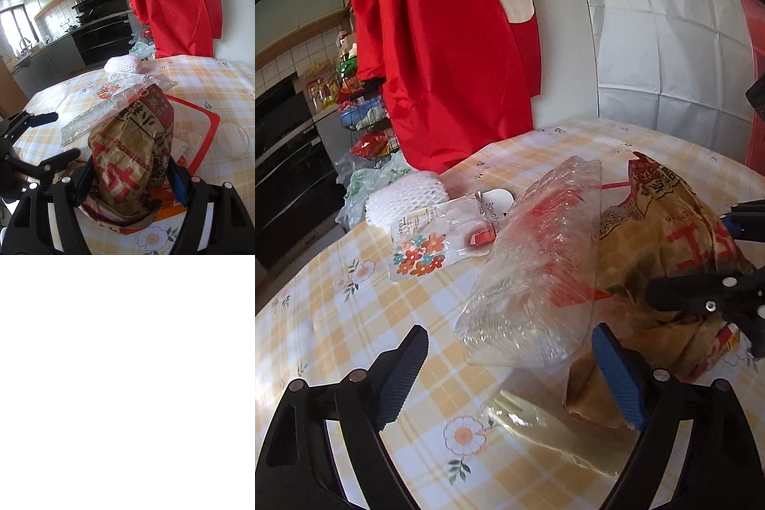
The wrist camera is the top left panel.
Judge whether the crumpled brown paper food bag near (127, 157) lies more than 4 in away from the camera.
nope
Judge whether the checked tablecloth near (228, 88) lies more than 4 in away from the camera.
yep
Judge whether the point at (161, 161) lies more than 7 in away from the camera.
nope
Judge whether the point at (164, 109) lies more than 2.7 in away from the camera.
yep
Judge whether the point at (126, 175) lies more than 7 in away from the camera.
nope
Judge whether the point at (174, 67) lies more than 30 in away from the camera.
nope
